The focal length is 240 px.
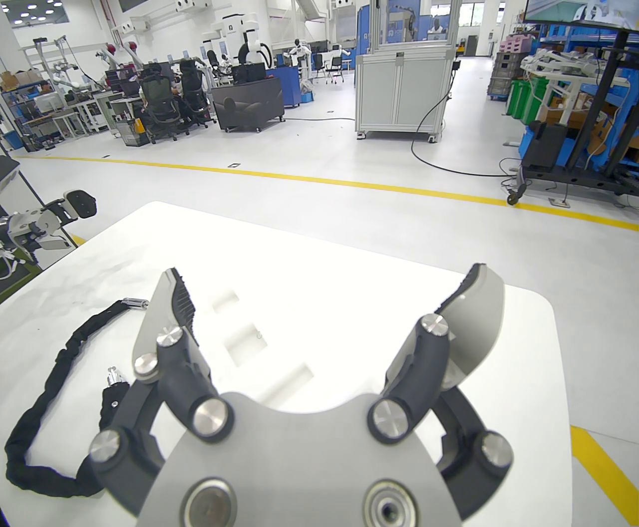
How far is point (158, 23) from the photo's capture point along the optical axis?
5.33 m

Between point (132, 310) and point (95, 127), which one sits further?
point (95, 127)

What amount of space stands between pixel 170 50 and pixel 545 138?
25.603 feet

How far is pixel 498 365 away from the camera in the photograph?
0.29 m

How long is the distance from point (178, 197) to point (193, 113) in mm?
2900

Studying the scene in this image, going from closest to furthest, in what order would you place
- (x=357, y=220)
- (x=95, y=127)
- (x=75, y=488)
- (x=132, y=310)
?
(x=75, y=488) → (x=132, y=310) → (x=357, y=220) → (x=95, y=127)

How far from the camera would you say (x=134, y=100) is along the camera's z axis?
12.457 ft

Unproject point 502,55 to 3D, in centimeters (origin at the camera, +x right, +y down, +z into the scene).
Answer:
(333.8, -344.0, 371.2)

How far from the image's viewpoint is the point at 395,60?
226.4 centimetres

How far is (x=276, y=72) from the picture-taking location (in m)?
4.14

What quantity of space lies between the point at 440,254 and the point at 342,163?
58.53 inches

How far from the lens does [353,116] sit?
3732 mm

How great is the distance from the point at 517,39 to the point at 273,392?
5925mm

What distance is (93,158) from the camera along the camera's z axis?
3669 millimetres

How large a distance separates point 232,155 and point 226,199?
1200 millimetres

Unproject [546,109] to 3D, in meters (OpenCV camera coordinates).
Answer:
(2.252, -1.381, 2.033)

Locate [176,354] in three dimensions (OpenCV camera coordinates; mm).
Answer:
(-43, 32, 76)

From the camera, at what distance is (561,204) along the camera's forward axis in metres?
1.54

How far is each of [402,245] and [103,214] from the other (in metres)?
2.61

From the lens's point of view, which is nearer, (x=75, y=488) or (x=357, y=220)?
(x=75, y=488)

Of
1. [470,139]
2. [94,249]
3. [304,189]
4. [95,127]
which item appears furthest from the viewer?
[95,127]

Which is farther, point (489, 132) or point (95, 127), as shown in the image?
point (95, 127)

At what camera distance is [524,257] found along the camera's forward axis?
122.4 cm
